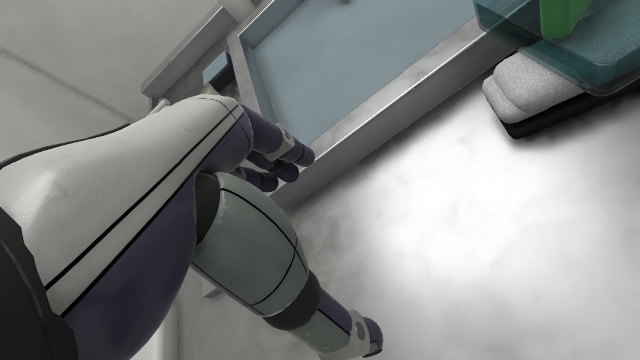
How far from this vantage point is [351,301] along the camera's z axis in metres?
0.480

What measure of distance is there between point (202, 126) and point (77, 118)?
258.2 centimetres

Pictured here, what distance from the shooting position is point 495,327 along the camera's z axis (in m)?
0.365

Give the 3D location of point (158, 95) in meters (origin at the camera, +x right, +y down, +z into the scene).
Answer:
(-0.743, -0.389, 1.391)

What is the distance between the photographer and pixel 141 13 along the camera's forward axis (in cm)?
196.3

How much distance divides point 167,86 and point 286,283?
1.522 meters

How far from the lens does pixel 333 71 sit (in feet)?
2.438

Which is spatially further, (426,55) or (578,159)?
(426,55)

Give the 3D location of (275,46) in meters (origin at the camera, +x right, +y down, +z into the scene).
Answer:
(-0.143, -0.428, 0.968)

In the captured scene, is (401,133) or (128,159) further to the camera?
(401,133)

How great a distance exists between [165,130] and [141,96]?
271.5 cm

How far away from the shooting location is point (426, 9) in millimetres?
649

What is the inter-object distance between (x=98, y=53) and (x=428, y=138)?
2416 millimetres

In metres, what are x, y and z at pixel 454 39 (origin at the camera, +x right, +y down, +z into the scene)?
(0.216, -0.225, 0.485)

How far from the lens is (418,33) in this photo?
633mm

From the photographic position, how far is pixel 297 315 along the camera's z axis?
9.7 cm

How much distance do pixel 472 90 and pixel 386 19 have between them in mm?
317

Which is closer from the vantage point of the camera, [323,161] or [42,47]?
[323,161]

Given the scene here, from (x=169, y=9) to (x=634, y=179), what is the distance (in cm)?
240.8

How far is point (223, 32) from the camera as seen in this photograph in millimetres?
1278

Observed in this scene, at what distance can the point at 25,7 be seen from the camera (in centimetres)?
177.5

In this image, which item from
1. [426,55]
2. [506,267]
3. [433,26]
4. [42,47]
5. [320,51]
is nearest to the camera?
[506,267]

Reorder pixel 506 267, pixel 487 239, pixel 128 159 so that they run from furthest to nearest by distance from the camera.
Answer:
pixel 487 239 → pixel 506 267 → pixel 128 159
